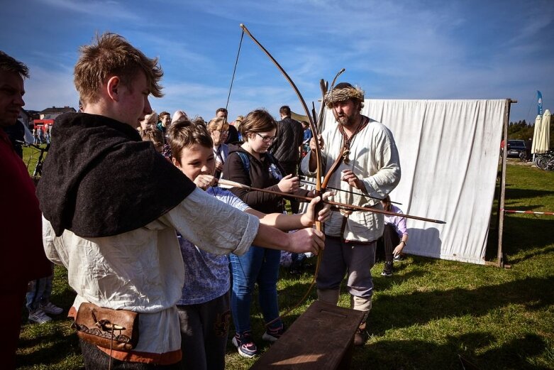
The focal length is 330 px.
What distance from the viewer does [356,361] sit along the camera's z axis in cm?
271

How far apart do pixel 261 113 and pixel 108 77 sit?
1744 millimetres

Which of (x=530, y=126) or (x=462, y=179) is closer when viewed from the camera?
(x=462, y=179)

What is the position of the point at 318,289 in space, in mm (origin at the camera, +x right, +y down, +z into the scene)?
(364, 923, 2932)

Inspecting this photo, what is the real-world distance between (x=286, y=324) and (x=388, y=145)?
195 cm

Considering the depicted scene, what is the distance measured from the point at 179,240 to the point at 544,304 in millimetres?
4093

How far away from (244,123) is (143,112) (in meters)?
1.56

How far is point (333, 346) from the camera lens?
193cm

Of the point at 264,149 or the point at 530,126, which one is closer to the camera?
the point at 264,149

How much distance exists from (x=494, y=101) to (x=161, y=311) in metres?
5.49

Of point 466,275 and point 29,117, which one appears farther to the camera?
point 29,117

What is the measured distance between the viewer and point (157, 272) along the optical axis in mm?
1076

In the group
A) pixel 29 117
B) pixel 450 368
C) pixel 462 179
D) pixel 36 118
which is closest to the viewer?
pixel 450 368

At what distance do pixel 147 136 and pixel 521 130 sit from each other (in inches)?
1683

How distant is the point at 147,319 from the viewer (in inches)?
42.4

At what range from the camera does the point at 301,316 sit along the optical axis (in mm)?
2268

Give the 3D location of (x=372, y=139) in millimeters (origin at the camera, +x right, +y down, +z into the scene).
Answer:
(764, -365, 2660)

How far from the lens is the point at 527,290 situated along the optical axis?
13.1 feet

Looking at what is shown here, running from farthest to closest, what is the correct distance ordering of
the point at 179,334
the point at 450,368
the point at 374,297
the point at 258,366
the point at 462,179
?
the point at 462,179, the point at 374,297, the point at 450,368, the point at 258,366, the point at 179,334

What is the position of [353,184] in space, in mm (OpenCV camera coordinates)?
(552, -5, 2387)

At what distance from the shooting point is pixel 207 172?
1.87 meters

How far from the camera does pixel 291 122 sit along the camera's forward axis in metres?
6.55

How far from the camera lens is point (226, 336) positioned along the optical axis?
1774 millimetres
